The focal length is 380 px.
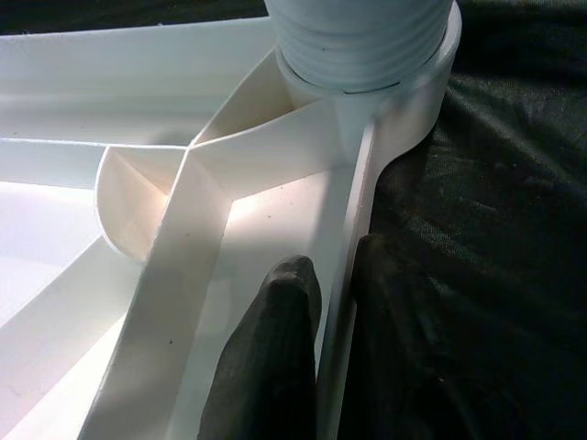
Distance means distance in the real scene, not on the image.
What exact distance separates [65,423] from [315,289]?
0.101 metres

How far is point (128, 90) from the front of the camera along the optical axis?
19.3cm

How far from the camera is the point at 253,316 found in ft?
0.231

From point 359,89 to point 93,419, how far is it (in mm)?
114

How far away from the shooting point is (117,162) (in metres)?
0.139

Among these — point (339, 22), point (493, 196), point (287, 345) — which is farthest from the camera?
point (493, 196)

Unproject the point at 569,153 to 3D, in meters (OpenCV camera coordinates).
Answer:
(0.089, -0.022, 0.122)

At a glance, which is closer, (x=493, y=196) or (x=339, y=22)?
(x=339, y=22)

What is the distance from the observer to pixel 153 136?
0.179 m

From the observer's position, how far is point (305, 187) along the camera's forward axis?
0.147 metres

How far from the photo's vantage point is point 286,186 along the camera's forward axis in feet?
0.492

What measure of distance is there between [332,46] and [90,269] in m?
0.110

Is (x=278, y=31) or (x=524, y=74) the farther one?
(x=524, y=74)

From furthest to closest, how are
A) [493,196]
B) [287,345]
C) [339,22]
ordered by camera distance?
[493,196] → [339,22] → [287,345]

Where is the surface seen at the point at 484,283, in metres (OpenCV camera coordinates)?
(0.057, 0.019, 0.113)

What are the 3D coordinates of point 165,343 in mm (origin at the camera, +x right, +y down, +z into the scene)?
(-42, 39, 119)

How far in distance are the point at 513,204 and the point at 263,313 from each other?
94 mm

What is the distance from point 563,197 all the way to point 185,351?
0.434 feet

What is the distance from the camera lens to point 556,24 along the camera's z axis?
139 mm

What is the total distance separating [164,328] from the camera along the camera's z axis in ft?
0.391

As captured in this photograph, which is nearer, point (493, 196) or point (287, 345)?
point (287, 345)

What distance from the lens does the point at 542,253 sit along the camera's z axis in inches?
4.41
